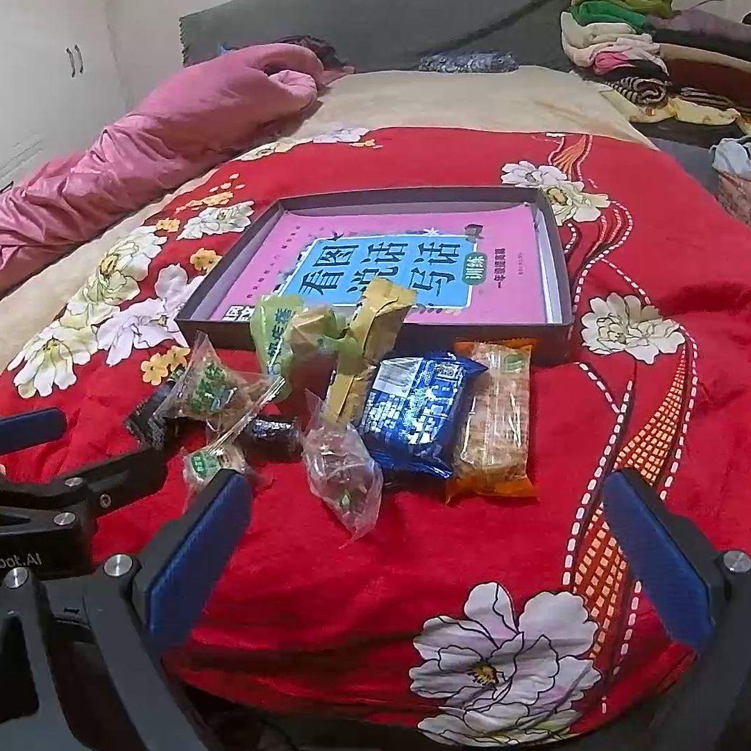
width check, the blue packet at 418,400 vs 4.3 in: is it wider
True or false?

False.

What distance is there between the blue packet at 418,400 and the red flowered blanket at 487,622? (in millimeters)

It comes to 122 mm.

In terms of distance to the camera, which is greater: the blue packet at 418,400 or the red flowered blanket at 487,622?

My answer is the blue packet.

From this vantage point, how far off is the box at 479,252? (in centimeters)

It's 37.9 cm away.

